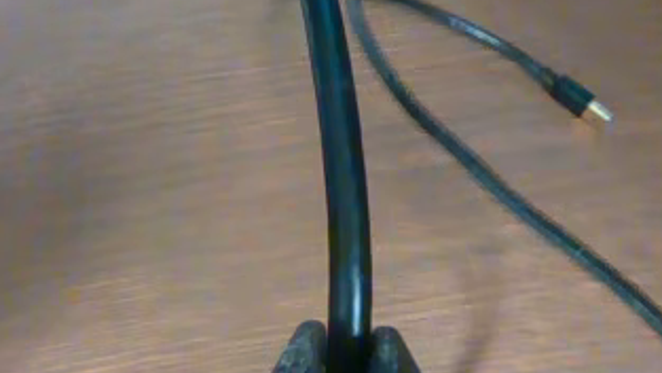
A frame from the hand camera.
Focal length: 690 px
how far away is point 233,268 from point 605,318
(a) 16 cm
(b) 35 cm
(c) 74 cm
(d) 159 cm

a

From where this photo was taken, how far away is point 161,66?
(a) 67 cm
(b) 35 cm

b

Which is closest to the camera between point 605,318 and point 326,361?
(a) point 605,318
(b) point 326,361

b

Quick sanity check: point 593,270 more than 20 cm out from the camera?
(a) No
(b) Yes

b

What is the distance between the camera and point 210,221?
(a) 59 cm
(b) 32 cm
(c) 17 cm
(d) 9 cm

b

